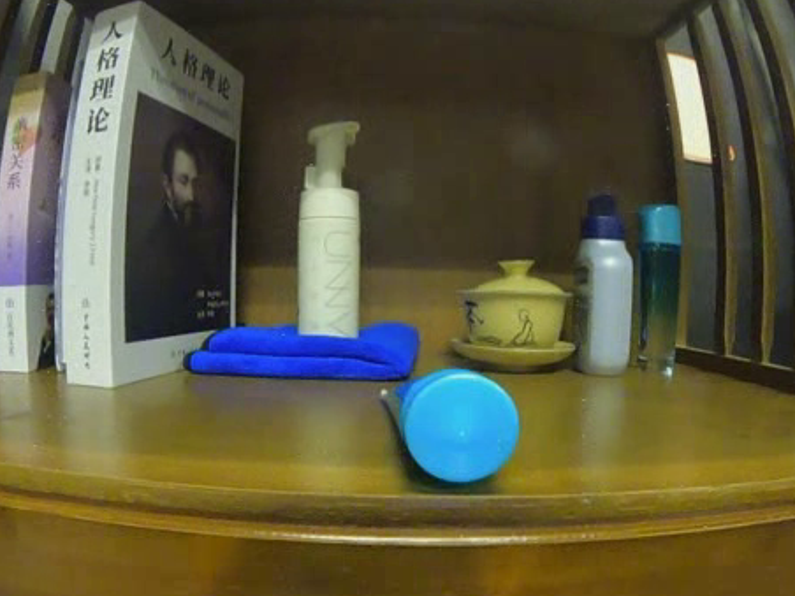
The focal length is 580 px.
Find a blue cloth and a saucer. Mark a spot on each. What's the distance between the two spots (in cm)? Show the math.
Blue cloth: pixel (247, 352), depth ≈ 35.4 cm
Saucer: pixel (512, 357), depth ≈ 37.3 cm
Gap across the image ≈ 17.3 cm
Depth gap = 37.3 - 35.4 = 1.9 cm
Straight-line distance = sqrt(gap across the image^2 + depth gap^2) = sqrt(17.3^2 + 1.9^2) = 17.4 cm
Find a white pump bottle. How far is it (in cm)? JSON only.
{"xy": [333, 203], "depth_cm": 38.4}
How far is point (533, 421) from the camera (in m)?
0.235
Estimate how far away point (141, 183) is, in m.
0.309
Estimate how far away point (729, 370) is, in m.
0.364
